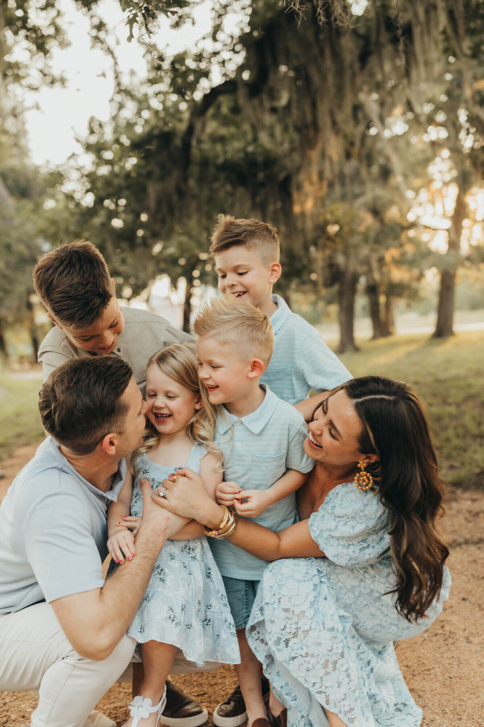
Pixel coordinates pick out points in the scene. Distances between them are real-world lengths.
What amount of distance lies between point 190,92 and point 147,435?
6292 mm

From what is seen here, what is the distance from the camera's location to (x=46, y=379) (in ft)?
8.27

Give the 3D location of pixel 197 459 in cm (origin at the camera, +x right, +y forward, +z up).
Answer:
(-20, 248, -43)

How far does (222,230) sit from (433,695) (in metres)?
2.63

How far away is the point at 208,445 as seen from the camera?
8.14ft

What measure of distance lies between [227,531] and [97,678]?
734 millimetres

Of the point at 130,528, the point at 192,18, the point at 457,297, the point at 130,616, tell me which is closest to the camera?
the point at 130,616

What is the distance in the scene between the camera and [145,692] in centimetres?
222

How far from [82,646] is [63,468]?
0.65 metres

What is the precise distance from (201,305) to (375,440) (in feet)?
3.25

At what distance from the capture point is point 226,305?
2500 millimetres

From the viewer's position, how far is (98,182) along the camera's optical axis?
9367 millimetres

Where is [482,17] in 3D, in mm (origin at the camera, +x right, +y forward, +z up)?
(2714, 6191, 3891)

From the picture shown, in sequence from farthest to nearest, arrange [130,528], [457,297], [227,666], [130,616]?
[457,297], [227,666], [130,528], [130,616]

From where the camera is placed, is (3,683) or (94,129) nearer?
(3,683)

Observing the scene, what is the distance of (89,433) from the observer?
2137mm

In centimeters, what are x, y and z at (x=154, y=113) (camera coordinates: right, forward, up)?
(-138, 866, 393)

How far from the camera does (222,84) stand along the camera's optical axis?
24.2ft

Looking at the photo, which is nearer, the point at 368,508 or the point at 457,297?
the point at 368,508

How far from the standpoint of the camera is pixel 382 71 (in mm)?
6449

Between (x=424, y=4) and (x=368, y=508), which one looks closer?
(x=368, y=508)

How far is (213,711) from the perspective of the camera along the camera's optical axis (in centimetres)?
277

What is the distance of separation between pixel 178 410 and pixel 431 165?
1693 centimetres
